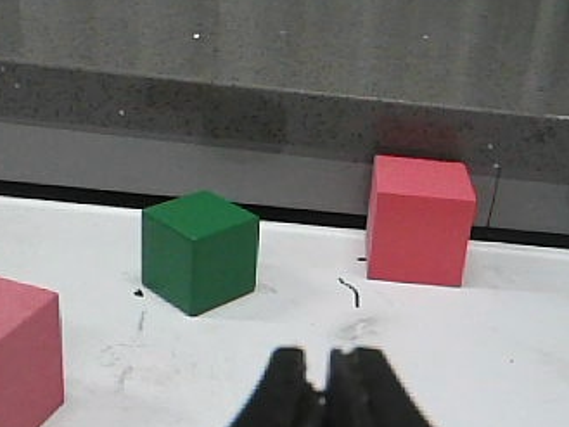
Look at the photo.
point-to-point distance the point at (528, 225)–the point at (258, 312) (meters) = 0.213
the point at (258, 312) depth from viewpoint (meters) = 0.480
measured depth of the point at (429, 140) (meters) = 0.554
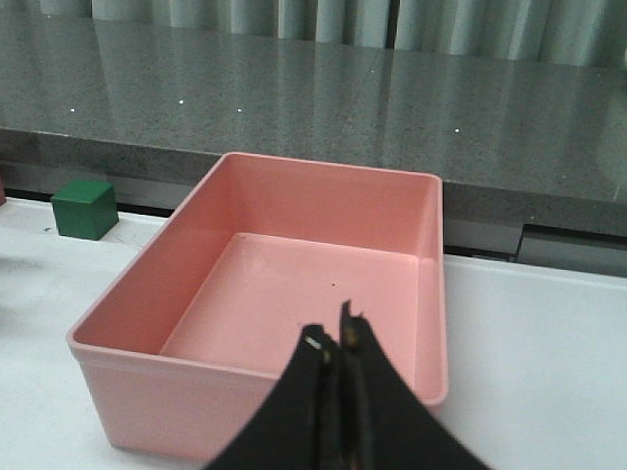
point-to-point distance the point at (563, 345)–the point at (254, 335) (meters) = 0.285
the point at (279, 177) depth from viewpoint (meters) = 0.603
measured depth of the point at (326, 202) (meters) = 0.610
